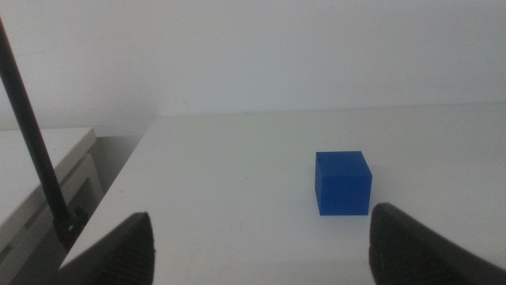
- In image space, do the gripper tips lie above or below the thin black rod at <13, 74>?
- In the photo, the gripper tips are below the thin black rod at <13, 74>.
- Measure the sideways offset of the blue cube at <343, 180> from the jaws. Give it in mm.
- Just about 89 mm to the right.
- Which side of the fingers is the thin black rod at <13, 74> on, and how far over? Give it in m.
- Close to 0.263 m to the left.
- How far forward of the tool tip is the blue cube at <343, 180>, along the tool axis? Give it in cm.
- 22.6 cm from the fingertips.
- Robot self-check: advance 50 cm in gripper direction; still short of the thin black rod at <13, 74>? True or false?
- False
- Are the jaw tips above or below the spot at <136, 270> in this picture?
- In the picture, the jaw tips are above the spot at <136, 270>.
